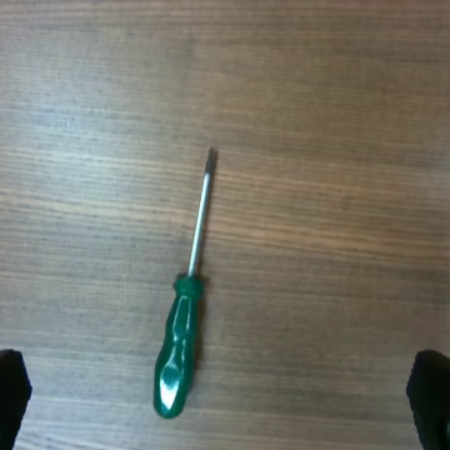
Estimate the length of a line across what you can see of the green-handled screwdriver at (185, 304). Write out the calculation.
Real size: about 13.6 cm
Edge pixels: (165, 416), (214, 149)
Size in pixels = sqrt((214 - 165)^2 + (416 - 149)^2) = 271 px
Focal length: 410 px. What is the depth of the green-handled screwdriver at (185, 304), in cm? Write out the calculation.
Depth = focal length * real size / size in pixels = 410 * 13.6 / 271 = 20.6 cm
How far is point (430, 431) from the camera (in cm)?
8.7
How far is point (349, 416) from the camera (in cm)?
21.2
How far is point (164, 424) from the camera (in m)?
0.22
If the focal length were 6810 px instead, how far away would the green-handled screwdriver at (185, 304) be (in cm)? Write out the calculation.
Depth = focal length * real size / size in pixels = 6810 * 13.6 / 271 = 341.8 cm
